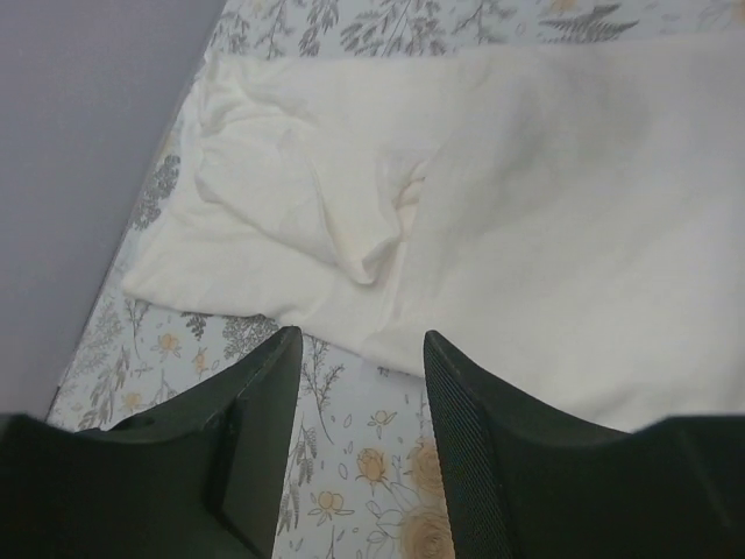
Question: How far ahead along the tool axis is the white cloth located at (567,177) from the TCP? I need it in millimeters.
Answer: 147 mm

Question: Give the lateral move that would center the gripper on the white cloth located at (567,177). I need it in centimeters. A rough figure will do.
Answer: 13 cm to the right

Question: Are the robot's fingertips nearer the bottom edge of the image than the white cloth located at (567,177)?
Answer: yes

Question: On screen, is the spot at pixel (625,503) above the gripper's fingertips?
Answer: no

